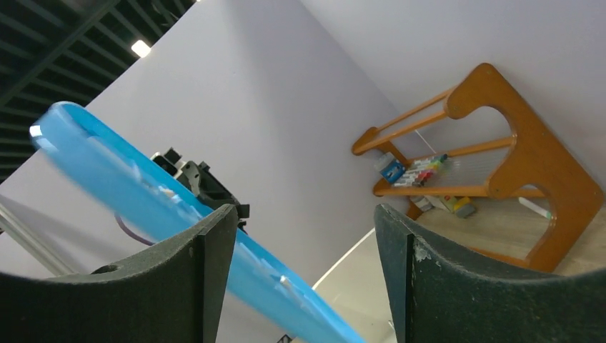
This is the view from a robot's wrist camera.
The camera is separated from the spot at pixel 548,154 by 18.9in.
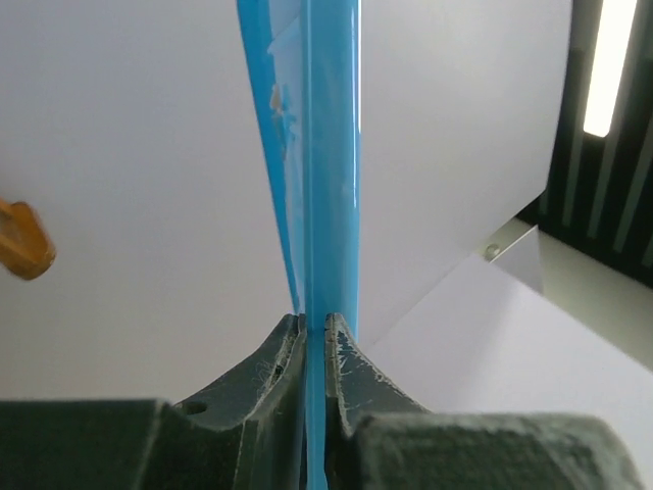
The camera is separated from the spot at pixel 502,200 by 43.4in.
